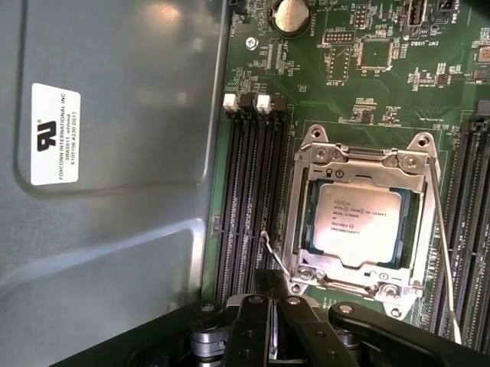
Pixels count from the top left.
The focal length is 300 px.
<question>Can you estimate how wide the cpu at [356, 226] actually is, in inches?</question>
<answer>1.7 inches</answer>
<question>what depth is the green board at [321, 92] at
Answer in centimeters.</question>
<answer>17.3 centimeters</answer>
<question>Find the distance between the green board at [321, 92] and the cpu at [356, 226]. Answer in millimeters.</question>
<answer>78 millimeters</answer>
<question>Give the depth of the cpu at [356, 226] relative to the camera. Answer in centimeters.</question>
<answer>16.3 centimeters</answer>
